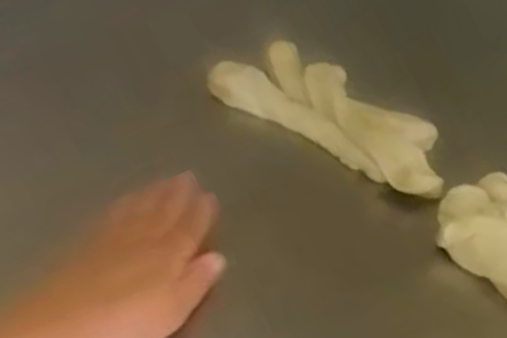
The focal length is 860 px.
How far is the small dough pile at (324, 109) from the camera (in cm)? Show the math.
Edge pixels: (212, 68), (443, 186)
Physical size ≈ 20.6 cm
Size in pixels = √((443 - 212)² + (186 - 68)²) = 259 px
Distance from the camera = focal length × physical size / size in pixels = 860 × 20.6 / 259 = 68.4 cm
